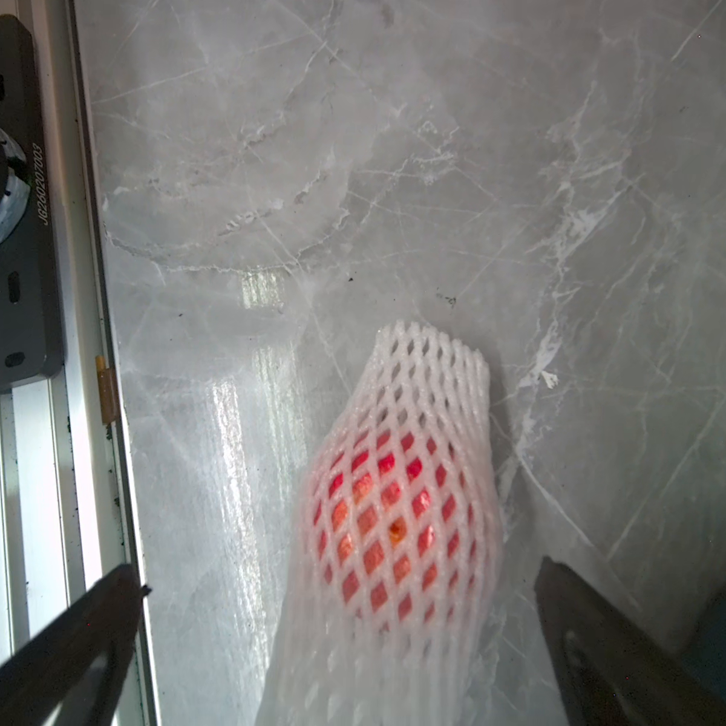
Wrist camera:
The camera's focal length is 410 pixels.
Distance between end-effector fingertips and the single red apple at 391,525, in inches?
2 in
